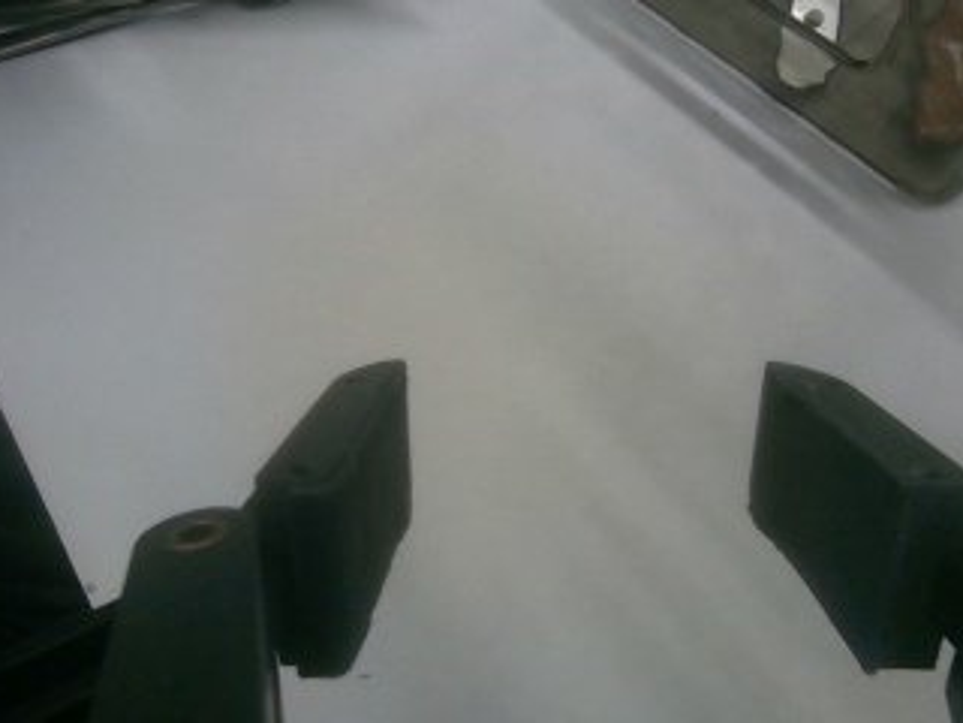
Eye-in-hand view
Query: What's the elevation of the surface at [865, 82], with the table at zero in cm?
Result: ~2.8 centimetres
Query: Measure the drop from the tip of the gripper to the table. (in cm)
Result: ~7.7 centimetres
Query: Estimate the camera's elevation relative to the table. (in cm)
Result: ~18.5 centimetres
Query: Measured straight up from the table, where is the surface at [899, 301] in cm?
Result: ~0.0 centimetres
